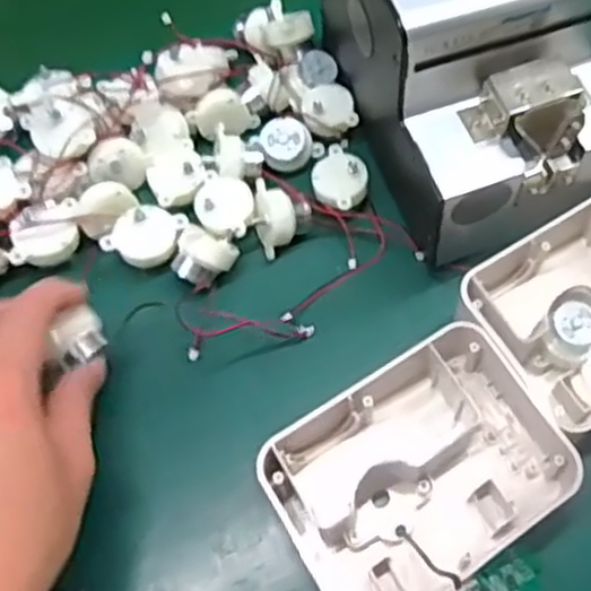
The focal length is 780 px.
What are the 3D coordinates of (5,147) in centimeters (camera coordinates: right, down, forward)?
(-16.4, -8.8, 48.3)

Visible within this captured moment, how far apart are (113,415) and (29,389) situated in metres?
0.078

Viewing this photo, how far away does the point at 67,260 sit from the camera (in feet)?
1.553

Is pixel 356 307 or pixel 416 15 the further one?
pixel 356 307

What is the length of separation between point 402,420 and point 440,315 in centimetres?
6.8

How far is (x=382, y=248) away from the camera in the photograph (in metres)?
0.459

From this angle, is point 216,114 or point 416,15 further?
point 216,114

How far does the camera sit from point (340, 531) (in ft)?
1.271

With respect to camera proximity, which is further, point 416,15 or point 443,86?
point 443,86

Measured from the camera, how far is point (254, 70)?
0.489m

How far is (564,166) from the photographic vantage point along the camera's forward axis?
1.300 feet

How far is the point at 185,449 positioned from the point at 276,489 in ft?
0.233

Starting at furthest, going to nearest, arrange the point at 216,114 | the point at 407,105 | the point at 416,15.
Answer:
the point at 216,114
the point at 407,105
the point at 416,15

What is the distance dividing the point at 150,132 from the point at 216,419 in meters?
0.172

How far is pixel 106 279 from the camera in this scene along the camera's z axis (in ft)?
1.549

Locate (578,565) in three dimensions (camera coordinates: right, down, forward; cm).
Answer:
(13.9, 13.1, 38.7)

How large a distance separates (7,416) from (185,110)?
0.216m

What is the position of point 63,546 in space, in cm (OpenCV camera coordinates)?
(-8.8, 9.6, 35.0)

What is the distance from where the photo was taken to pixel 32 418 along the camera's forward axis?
35.1 cm

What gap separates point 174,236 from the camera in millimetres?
450

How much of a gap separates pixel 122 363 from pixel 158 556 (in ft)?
0.312

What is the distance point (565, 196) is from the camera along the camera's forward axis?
430mm

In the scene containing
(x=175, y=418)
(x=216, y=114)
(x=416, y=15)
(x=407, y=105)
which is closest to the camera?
(x=416, y=15)
